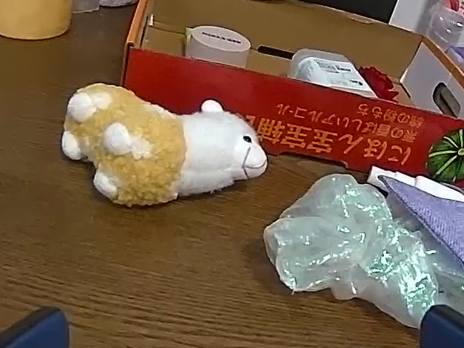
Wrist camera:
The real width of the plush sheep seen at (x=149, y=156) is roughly 57 mm.
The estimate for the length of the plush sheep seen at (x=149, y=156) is 139 mm.
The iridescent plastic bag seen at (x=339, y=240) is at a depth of 307 mm.
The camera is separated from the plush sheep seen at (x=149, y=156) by 321 mm.
